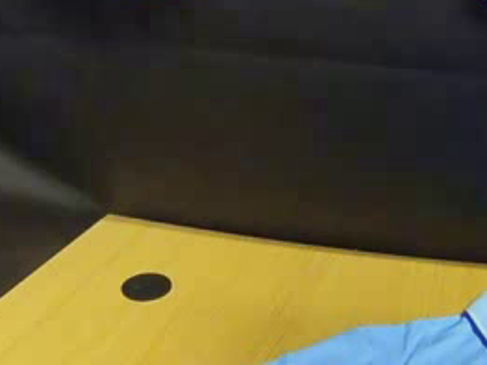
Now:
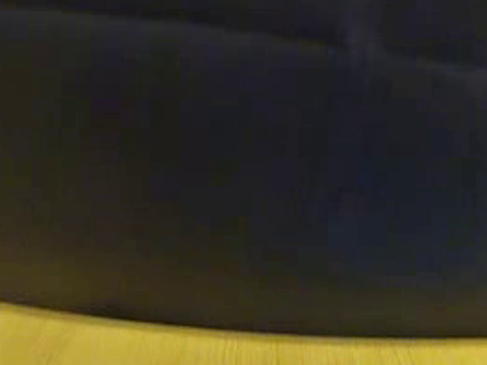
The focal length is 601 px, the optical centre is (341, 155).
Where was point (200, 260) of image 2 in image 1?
[428, 205]
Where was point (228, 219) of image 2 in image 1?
[447, 179]
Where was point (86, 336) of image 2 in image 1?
[345, 262]
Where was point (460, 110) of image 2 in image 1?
out of view
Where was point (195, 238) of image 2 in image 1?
[426, 191]
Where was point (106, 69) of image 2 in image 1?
[380, 93]
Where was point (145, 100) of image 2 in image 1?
[402, 110]
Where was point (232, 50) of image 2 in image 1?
[449, 83]
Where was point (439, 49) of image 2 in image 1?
out of view
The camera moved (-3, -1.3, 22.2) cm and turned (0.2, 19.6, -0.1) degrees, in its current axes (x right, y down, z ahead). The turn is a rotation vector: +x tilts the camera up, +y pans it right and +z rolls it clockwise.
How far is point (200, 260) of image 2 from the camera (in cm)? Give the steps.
In image 1: (428, 205)
Lens distortion: too large to triangulate
Depth ≈ 33.4 cm
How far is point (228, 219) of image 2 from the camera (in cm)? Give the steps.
In image 1: (447, 179)
Lens distortion: too large to triangulate
Depth ≈ 31.3 cm
